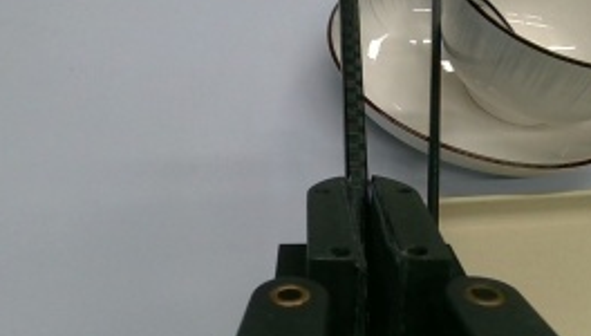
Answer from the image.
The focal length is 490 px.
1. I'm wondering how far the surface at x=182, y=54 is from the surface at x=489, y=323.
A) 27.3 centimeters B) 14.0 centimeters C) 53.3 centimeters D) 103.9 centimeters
A) 27.3 centimeters
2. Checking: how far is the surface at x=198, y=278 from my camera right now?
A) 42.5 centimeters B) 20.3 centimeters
B) 20.3 centimeters
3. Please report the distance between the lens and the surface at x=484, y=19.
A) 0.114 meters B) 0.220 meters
B) 0.220 meters
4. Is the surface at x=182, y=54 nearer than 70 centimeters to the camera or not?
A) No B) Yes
B) Yes
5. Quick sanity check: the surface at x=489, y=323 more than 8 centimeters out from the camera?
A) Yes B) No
B) No
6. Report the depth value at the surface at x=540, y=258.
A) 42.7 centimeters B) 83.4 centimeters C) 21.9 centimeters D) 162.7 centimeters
C) 21.9 centimeters
